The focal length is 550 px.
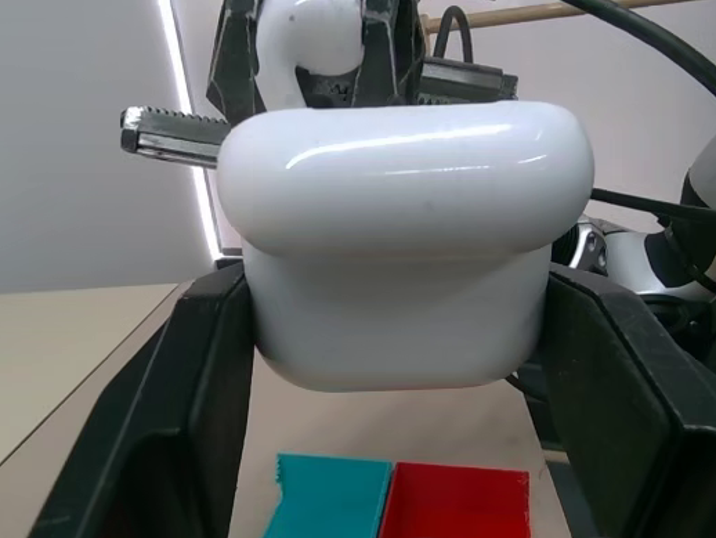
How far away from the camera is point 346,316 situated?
0.088 m

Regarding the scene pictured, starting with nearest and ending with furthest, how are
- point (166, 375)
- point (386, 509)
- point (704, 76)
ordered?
point (166, 375) < point (704, 76) < point (386, 509)

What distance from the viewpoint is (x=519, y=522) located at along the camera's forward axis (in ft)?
0.959

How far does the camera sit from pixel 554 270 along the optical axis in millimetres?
90

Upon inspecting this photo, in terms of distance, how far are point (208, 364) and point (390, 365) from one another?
32mm

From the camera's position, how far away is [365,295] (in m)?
0.087

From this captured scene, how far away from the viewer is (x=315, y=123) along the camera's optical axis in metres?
0.071

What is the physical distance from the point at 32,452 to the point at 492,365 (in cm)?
42.6

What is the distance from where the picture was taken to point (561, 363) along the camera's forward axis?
0.278ft

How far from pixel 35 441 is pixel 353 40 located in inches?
16.73

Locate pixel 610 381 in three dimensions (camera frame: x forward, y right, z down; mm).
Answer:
(70, 32, 14)

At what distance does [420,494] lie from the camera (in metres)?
0.303

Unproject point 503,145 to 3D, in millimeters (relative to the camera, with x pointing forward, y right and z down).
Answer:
(69, 19, -16)

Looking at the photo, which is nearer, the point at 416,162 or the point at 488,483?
the point at 416,162

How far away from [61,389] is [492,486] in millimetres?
388

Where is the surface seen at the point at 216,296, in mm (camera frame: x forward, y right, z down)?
(79, -21, 4)

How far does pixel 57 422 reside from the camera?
435 millimetres

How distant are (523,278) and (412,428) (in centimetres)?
31.4

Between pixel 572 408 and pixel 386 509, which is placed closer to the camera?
pixel 572 408

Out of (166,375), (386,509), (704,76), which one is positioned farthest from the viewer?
(386,509)

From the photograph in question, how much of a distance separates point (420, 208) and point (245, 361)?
0.038 meters

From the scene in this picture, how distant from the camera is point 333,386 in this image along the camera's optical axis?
91 millimetres

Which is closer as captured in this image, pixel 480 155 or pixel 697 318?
pixel 480 155
